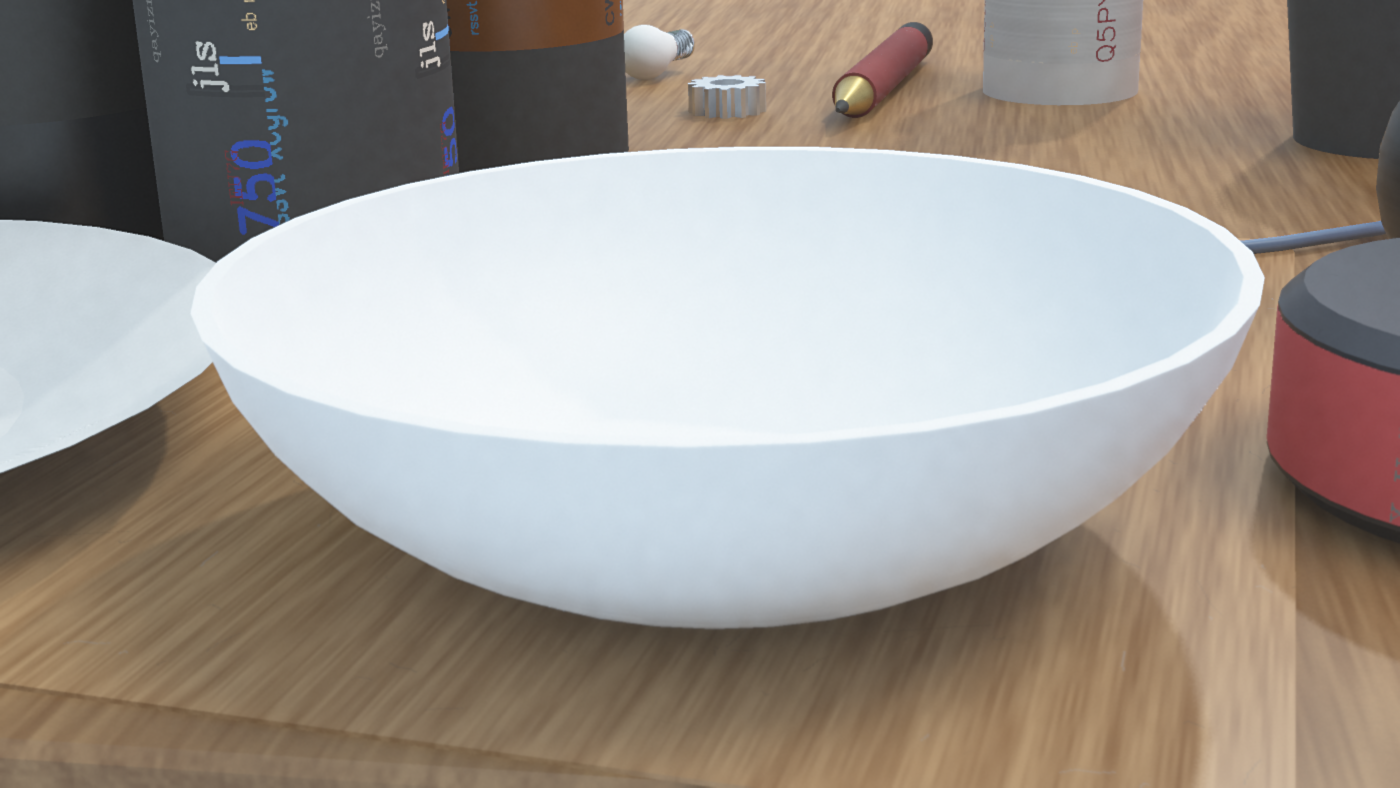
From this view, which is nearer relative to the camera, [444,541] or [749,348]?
[444,541]

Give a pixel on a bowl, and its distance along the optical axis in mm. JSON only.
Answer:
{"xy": [729, 348], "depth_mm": 366}

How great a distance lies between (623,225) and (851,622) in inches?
4.85

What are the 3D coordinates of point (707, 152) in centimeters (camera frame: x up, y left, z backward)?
(5.0, -0.2, -37.7)

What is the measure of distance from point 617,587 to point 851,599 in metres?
0.03

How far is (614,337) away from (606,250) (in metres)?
0.02

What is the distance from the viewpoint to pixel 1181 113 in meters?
0.64

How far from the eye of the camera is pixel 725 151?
0.38m

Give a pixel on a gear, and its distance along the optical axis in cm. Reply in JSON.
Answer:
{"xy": [727, 96], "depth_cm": 65.3}

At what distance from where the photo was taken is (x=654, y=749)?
0.25 meters

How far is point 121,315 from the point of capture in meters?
0.40

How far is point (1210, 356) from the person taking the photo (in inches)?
9.88

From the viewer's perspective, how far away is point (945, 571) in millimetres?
250

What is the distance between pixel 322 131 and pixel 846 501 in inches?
9.70

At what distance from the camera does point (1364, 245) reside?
13.50 inches

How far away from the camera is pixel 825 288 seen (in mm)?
370

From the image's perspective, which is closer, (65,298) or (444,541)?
(444,541)

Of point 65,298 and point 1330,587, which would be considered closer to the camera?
point 1330,587

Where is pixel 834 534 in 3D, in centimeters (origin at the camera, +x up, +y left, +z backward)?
(-1.8, -1.7, -23.2)
